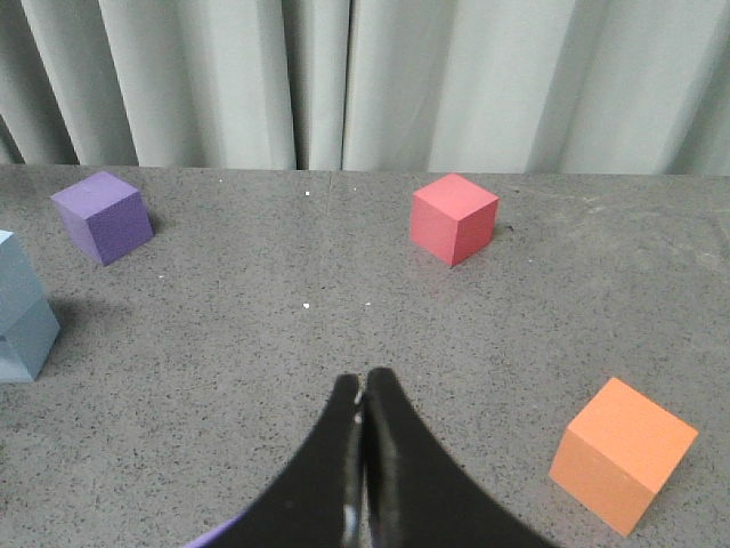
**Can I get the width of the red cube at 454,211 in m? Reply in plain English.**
Side to side, the width of the red cube at 454,211 is about 0.10 metres.

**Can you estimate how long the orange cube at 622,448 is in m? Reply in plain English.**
In real life, the orange cube at 622,448 is about 0.08 metres long.

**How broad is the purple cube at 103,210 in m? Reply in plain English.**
A grasp on the purple cube at 103,210 requires a jaw opening of about 0.08 metres.

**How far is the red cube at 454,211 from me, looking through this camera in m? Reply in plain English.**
The camera sees the red cube at 454,211 at a depth of 0.54 metres.

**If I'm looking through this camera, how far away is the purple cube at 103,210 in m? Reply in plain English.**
Relative to the camera, the purple cube at 103,210 sits at a depth of 0.54 metres.

